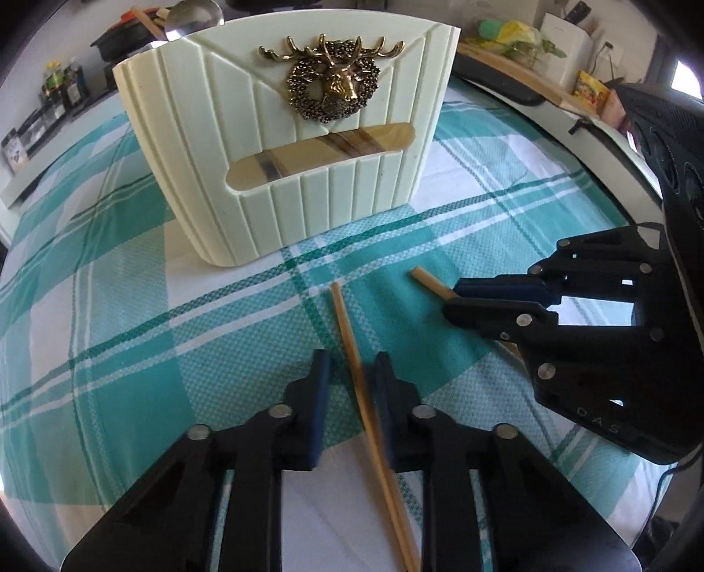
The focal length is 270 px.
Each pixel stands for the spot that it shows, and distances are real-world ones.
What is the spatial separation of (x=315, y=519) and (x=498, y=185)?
0.886 ft

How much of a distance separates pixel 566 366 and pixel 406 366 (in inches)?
2.93

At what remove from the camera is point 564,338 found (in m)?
0.078

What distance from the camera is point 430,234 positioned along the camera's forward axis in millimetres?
167

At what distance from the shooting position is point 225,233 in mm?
123

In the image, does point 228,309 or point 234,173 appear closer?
point 234,173

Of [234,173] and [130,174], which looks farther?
[130,174]

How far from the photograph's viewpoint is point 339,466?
0.332 ft

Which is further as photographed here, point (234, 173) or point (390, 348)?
point (390, 348)

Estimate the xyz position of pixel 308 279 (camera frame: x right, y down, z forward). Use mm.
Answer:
(-22, -6, 146)

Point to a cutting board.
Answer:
(515,66)

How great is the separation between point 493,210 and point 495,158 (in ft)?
0.289

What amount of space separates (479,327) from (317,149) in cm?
11.2

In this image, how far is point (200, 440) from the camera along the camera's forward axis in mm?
62

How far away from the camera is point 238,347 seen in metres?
0.125

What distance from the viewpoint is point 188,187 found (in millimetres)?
93

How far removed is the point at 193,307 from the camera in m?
0.133

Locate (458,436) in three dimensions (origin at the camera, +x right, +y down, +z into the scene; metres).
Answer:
(0.031, 0.042, 0.066)

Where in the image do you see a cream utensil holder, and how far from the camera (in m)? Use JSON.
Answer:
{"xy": [281, 145], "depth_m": 0.099}
